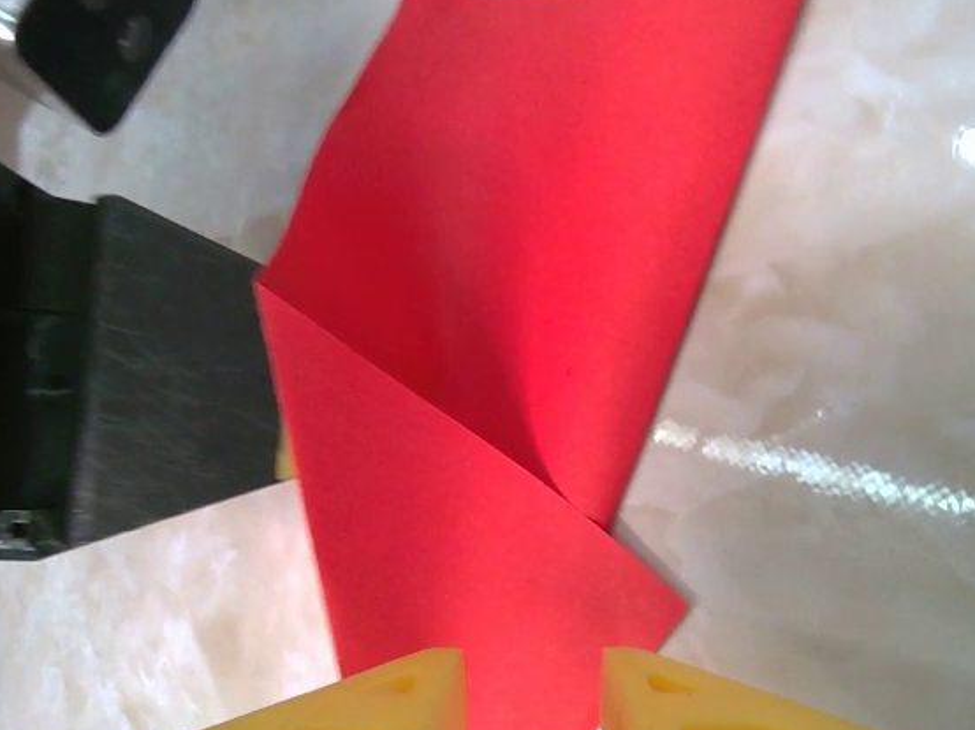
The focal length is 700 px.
Question: Relative to the gripper, how far over to the left or right is the paper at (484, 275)?
Answer: left by 10 mm

Question: How far must the jaws travel forward to reach the level of the paper?
Options: 74 mm | 129 mm
Answer: 74 mm

Question: Is the paper higher or lower than the gripper's aim point in the wrist camera, and by what distance?
Options: down by 37 mm | up by 37 mm
Answer: up by 37 mm

